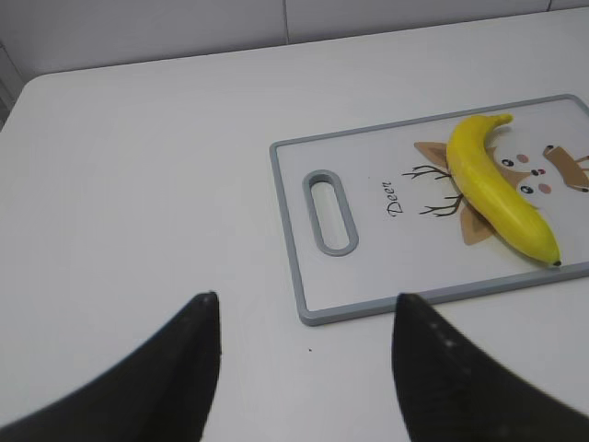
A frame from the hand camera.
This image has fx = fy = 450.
lateral gap from the fingertips to the cutting board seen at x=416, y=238: right 11 centimetres
required lateral move for the banana: right
fingertip approach offset of the cutting board: 28 centimetres
fingertip plane to the banana: 29 centimetres
